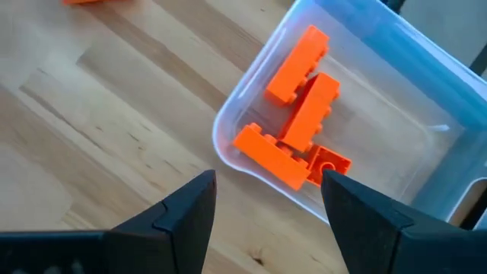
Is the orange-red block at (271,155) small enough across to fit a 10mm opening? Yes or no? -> no
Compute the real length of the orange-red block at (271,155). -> Measured along its longest side, the orange-red block at (271,155) is about 65mm.
